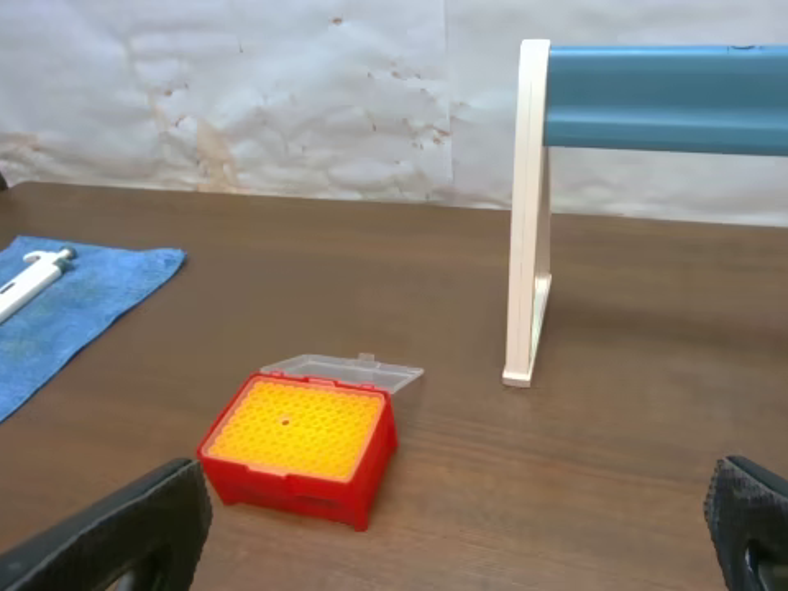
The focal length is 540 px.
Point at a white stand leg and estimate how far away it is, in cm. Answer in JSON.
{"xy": [531, 197], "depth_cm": 42.3}
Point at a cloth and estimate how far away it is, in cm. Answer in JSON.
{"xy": [12, 355], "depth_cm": 57.6}
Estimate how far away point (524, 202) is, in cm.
42.5
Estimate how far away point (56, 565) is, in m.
0.063
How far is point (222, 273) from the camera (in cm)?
68.7
